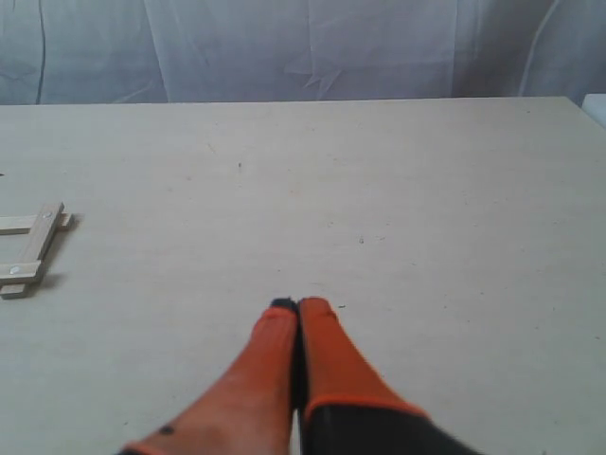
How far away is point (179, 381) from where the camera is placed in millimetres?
304

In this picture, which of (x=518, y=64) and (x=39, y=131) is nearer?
(x=39, y=131)

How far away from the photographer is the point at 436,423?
0.907 feet

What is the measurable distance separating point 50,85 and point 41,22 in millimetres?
107

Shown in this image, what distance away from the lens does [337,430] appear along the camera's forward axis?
64 mm

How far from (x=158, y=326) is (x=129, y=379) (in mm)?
44

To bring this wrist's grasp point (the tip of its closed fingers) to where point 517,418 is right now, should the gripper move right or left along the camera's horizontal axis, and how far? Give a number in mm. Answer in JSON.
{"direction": "right", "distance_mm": 127}

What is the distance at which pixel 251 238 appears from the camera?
42.0 cm

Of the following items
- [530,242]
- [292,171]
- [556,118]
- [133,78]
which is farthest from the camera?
[133,78]

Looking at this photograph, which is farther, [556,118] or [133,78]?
[133,78]

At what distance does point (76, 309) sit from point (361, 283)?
0.22 meters

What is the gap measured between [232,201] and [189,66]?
0.39 meters

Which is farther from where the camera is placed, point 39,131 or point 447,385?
point 39,131

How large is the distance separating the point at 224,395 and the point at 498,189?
454mm

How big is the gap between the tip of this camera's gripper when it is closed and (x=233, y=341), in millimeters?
222

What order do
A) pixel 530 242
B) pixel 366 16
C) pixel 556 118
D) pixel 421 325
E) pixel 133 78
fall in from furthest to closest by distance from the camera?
pixel 133 78 > pixel 366 16 > pixel 556 118 > pixel 530 242 > pixel 421 325

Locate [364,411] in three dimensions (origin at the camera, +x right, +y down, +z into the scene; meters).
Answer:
(0.009, 0.030, 0.070)

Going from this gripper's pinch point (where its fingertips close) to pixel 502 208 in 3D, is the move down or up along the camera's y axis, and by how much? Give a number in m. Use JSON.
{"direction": "up", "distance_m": 0.032}

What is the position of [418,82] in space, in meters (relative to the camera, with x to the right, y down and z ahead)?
(0.187, -0.201, 0.754)

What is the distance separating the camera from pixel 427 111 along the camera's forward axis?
0.63m

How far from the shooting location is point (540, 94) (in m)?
0.75

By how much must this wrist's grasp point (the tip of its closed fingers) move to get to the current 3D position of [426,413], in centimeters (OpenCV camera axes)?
(7.5, 9.1, 16.0)

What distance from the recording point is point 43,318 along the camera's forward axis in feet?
1.15

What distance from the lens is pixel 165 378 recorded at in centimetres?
30.6

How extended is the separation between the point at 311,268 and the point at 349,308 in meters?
0.05

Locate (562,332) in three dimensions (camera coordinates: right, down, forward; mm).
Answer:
(181, 86, 327)

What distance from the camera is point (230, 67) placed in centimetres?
76.4
